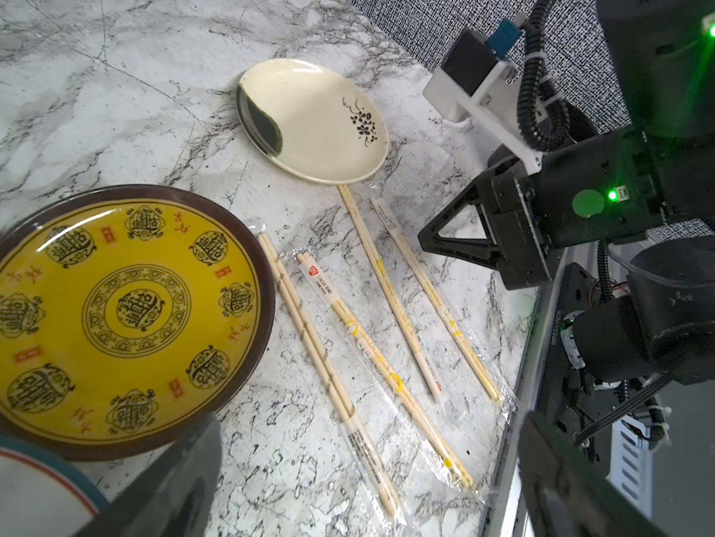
Would the yellow plate at 112,318 be on the left or right hand side of a person facing the camera head-on?
(A) right
(B) left
A

Sweeping your eyes across from the right edge, would the yellow plate at 112,318 be seen before or after the midpoint?
(A) after
(B) before
A

